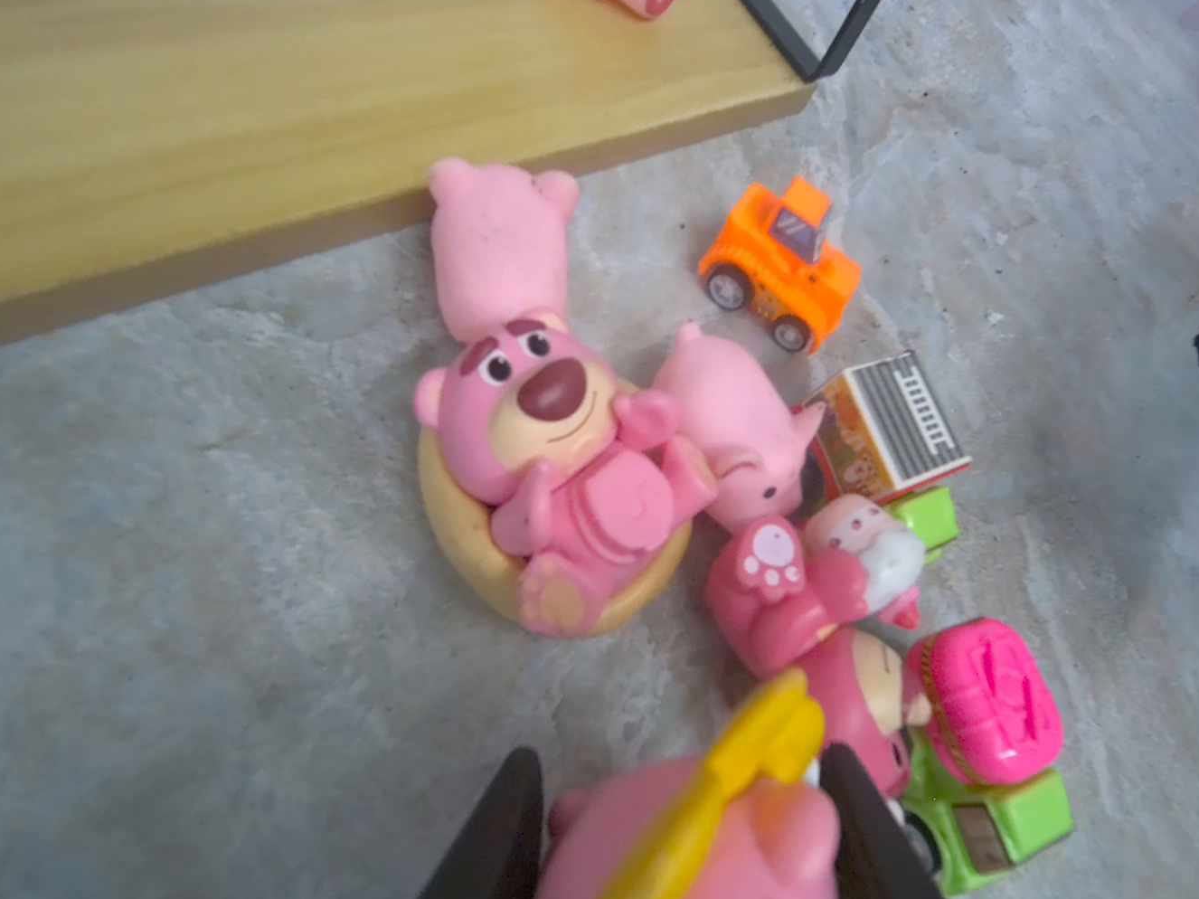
The orange car at (782,268) — how wide is it in reality? 4.0 centimetres.
Out of the orange car at (782,268) and the red-green car at (1029,817), which one is the farther away? The orange car.
Could you estimate how far the pink-green car at (986,752) is from the camera? 12.0 centimetres.
